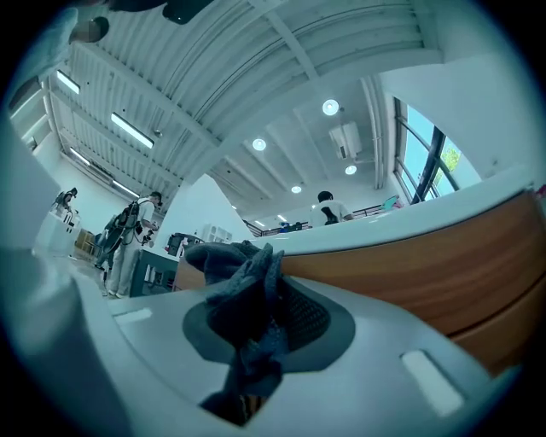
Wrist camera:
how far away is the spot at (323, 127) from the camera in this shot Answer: 4.480 meters
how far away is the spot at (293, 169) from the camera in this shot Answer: 7.039 meters
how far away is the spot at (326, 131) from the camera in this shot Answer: 4.587 meters
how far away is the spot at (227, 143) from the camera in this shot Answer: 2.053 meters
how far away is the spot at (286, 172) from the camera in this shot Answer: 7.365 meters
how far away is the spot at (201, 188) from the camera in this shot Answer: 3.997 meters
